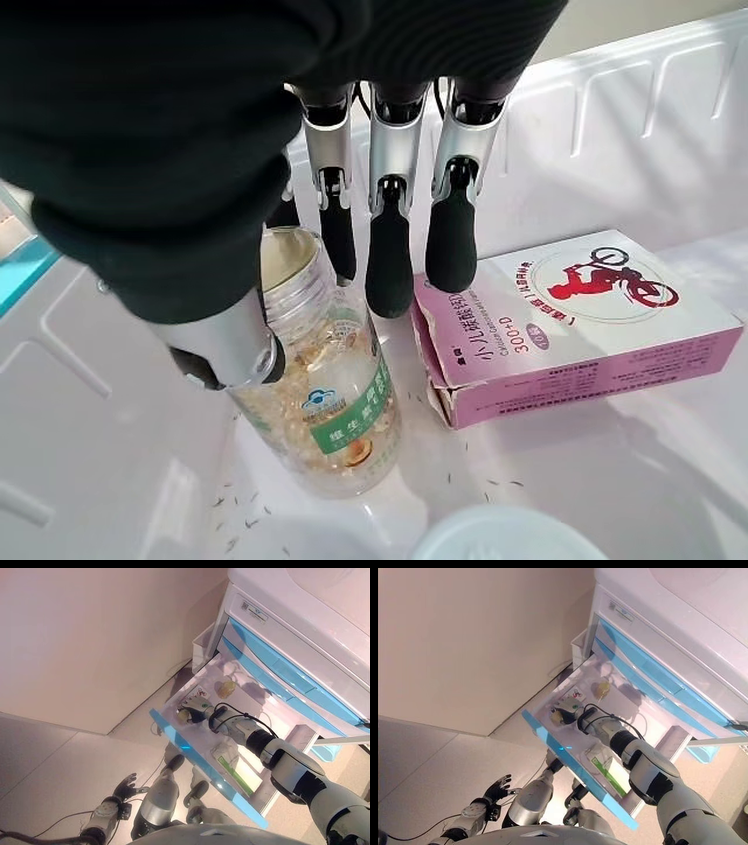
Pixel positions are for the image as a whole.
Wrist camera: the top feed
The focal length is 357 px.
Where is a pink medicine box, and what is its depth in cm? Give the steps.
Location: (563, 314)
Edges: (422, 353), (702, 292)
Span in pixels = sqrt((702 - 422)**2 + (353 - 292)**2) = 287 px
Real span ~ 11.4 cm
Distance = focal length * real span / span in pixels = 357 * 11.4 / 287 = 14.2 cm
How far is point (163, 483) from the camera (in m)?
0.126
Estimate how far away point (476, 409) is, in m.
0.141
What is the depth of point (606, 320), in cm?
14.3
